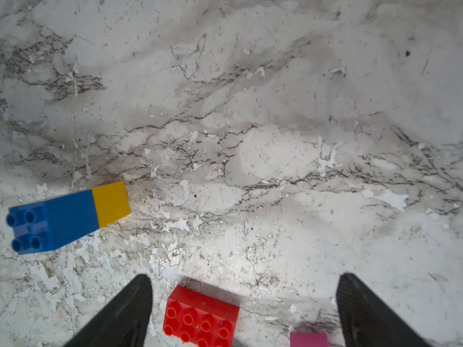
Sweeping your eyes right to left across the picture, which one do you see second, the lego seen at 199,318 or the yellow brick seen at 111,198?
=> The yellow brick
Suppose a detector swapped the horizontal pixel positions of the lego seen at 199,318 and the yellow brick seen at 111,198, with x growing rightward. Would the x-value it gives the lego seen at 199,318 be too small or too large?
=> Too small
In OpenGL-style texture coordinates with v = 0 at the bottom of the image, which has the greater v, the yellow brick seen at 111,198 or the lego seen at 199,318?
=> The yellow brick
